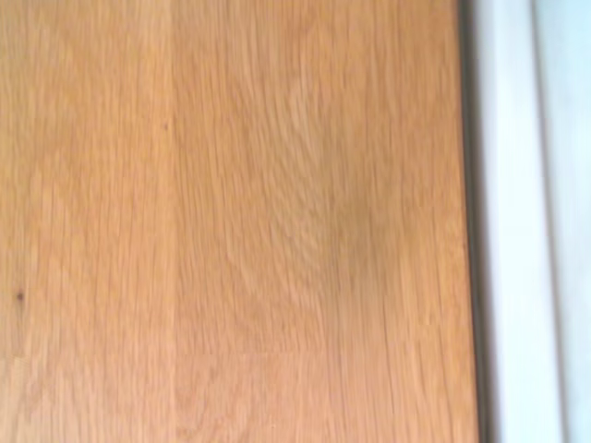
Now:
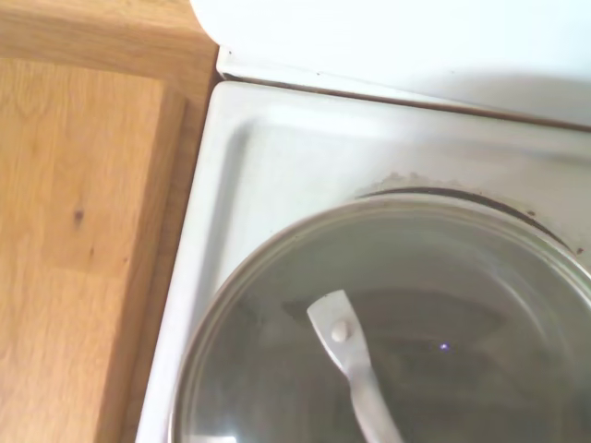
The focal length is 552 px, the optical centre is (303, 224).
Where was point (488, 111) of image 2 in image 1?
out of view
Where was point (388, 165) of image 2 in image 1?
out of view
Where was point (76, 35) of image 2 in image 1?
out of view
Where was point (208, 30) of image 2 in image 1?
out of view
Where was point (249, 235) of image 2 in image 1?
out of view
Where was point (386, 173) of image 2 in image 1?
out of view
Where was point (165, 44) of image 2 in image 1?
out of view
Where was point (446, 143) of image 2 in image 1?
out of view
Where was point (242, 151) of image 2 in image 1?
out of view
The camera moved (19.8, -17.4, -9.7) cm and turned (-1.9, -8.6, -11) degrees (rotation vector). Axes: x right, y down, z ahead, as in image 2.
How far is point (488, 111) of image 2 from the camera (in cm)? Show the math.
Same point in image 1: out of view, so can't triangulate
Depth by eye ~ 27.0 cm
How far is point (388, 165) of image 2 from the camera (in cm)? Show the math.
Same point in image 1: out of view, so can't triangulate
Depth by eye ~ 28.1 cm
